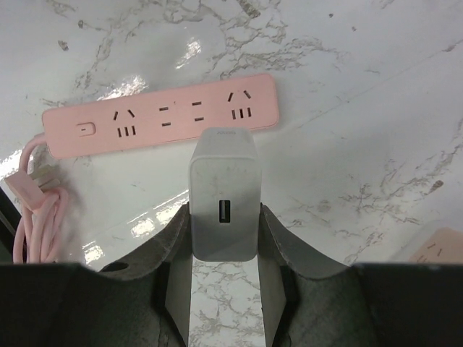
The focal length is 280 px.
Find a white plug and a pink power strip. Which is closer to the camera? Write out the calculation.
White plug: at (226, 171), depth ~ 11.9 cm
Pink power strip: at (153, 118), depth ~ 23.6 cm
Compare the depths: 11.9 < 23.6
Closer to the camera: white plug
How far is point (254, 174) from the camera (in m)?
0.12
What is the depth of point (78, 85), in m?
0.26
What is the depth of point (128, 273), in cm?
6.8
